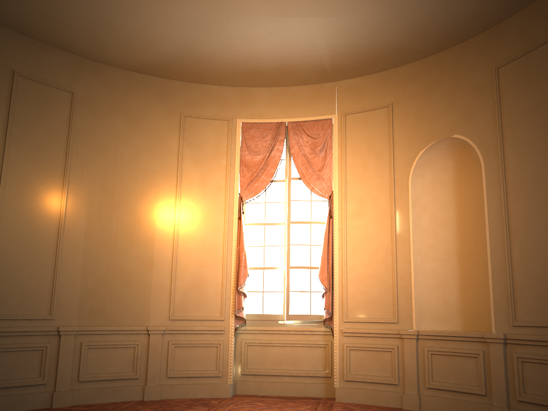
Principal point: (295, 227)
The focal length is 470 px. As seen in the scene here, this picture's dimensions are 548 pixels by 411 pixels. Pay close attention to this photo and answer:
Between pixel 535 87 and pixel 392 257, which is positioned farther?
pixel 392 257

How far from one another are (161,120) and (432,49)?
11.9 feet

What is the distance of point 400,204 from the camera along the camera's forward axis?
19.4 feet

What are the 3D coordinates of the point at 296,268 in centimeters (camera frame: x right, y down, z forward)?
(0, 55, 641)

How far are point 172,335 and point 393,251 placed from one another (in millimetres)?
2989

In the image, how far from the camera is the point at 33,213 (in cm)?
545

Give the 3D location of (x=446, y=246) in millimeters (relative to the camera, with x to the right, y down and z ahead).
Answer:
(1855, 242, 5865)

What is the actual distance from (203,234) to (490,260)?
358 centimetres

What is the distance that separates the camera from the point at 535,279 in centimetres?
459

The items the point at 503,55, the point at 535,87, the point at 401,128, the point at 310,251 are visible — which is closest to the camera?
the point at 535,87

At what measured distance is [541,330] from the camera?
4491 mm

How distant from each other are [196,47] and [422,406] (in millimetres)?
5005

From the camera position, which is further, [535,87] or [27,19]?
[27,19]

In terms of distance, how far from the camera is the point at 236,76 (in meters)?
6.52

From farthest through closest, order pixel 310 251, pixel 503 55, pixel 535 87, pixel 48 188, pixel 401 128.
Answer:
pixel 310 251 > pixel 401 128 > pixel 48 188 > pixel 503 55 > pixel 535 87

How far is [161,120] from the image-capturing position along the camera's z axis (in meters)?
6.48

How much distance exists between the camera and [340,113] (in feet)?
21.4

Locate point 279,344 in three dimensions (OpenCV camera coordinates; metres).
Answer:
(-0.22, 1.57, 6.34)

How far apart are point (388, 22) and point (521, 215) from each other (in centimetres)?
255

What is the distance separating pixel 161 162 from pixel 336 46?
2.72 meters

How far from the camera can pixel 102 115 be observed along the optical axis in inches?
241

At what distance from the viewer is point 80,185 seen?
230 inches
